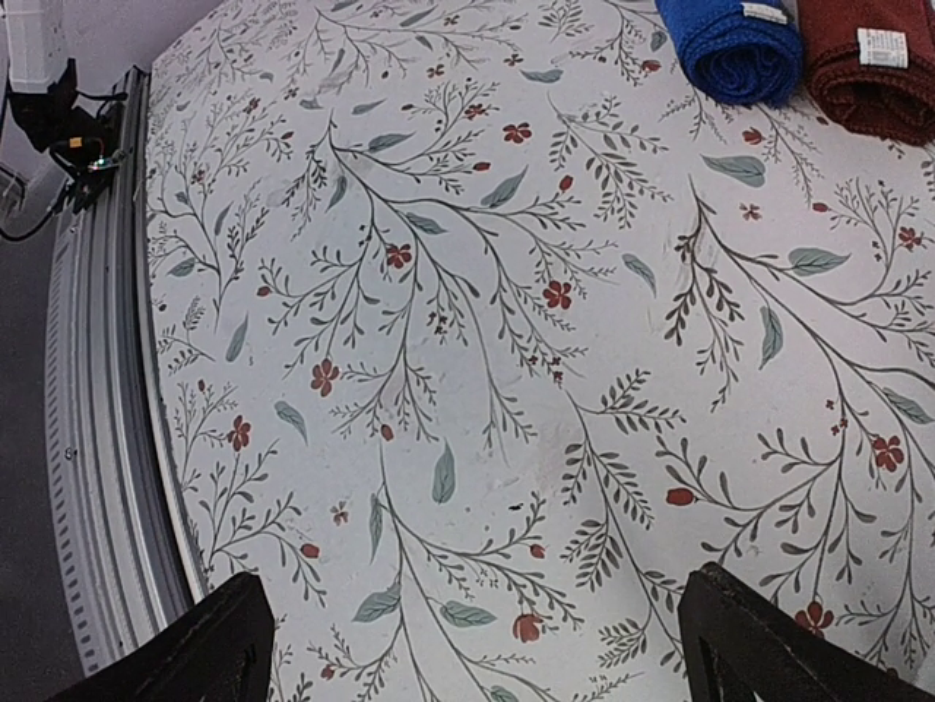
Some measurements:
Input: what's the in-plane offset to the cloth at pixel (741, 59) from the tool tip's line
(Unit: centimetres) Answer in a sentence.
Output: You'd go 13.6 centimetres right and 13.5 centimetres up.
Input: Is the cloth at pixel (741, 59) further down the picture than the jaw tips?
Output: No.
